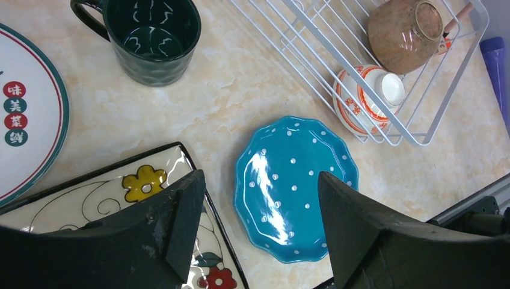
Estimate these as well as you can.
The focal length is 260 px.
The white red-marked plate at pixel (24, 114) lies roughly 272 millimeters from the fingertips.
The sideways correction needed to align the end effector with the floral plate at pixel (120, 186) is 150 millimeters left.
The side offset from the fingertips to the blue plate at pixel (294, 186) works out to 50 millimeters right.
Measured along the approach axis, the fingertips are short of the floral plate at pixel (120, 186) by 64 millimeters.
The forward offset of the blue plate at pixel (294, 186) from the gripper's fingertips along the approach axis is 110 millimeters.
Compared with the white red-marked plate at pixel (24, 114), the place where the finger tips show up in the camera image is lower.
